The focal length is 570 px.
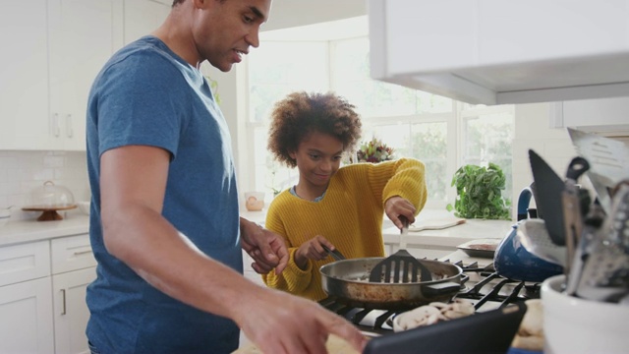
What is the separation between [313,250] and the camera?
1552 mm

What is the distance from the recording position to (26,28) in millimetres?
3264

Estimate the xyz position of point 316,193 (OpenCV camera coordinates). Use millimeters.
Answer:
(9, 57, 1998)

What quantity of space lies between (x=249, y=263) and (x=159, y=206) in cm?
266

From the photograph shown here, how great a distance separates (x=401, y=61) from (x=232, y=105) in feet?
13.1

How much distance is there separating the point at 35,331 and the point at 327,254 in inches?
85.8

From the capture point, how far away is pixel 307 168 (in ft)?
6.33

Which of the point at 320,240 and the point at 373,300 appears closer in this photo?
the point at 373,300

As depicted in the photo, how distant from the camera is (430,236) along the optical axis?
103 inches

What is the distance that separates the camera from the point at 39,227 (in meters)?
3.18

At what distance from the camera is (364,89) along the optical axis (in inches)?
181

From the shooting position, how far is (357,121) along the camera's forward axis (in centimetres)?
205

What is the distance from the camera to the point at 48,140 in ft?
11.2

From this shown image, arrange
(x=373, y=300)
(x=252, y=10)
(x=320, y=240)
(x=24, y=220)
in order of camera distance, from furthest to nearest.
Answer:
(x=24, y=220) > (x=320, y=240) > (x=252, y=10) > (x=373, y=300)

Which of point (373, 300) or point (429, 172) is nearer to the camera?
point (373, 300)

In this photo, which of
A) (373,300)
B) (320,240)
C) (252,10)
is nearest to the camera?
(373,300)

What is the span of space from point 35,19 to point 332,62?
228 cm

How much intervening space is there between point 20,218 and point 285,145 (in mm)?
2395

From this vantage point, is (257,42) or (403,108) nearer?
(257,42)

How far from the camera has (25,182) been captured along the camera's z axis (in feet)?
12.1

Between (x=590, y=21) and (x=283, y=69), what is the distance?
14.2 feet

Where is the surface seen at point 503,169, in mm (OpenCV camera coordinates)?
(1276, -50, 3822)

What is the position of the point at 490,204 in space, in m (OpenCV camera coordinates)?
(1.06, 0.16, 3.40)
